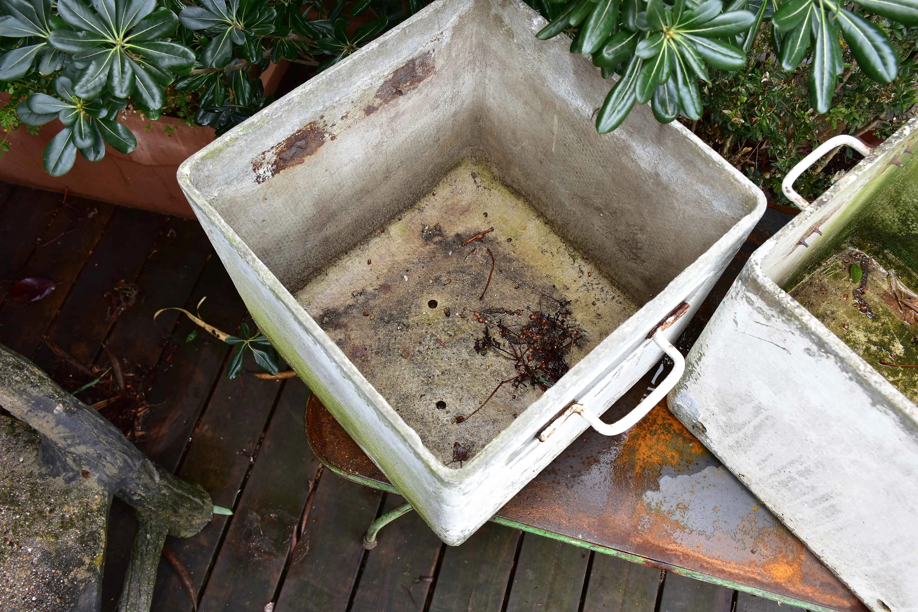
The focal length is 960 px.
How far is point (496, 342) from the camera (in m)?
1.080
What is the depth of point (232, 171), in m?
0.914
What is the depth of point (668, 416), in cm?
102.2
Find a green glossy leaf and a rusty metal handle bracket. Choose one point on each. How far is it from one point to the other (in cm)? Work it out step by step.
Green glossy leaf: pixel (823, 63), depth ~ 80.1 cm
Rusty metal handle bracket: pixel (644, 403), depth ~ 84.4 cm
Difference across the image ~ 32.0 cm
Depth difference = 84.4 - 80.1 = 4.3 cm
Distance = sqrt(difference across the image**2 + depth difference**2) = sqrt(32.0**2 + 4.3**2) = 32.3 cm
